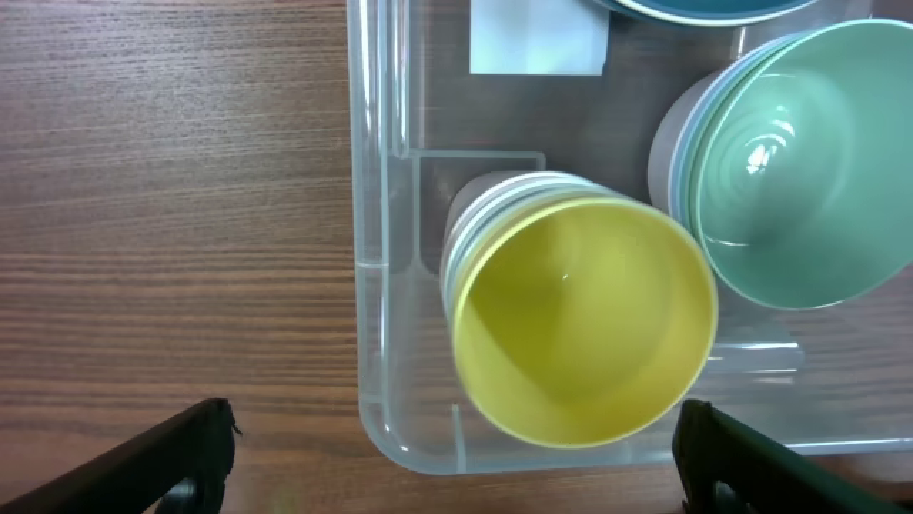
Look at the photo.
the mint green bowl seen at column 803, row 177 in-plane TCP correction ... Right 18 cm / up 0 cm.
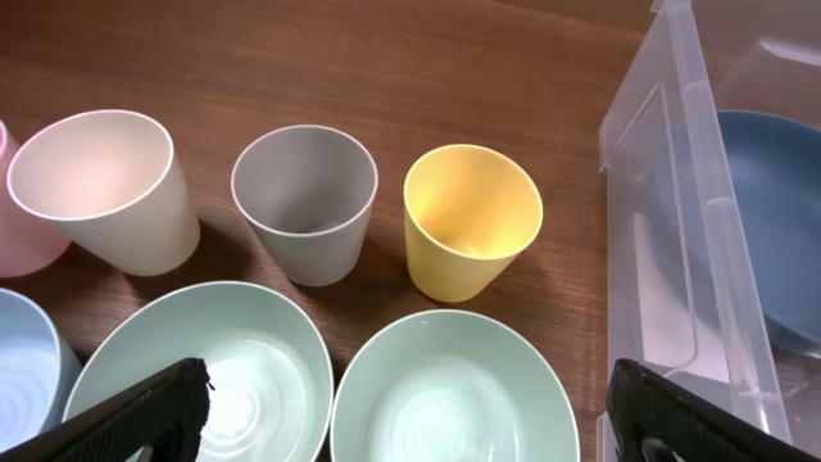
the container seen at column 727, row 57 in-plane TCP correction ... Right 25 cm / up 5 cm.
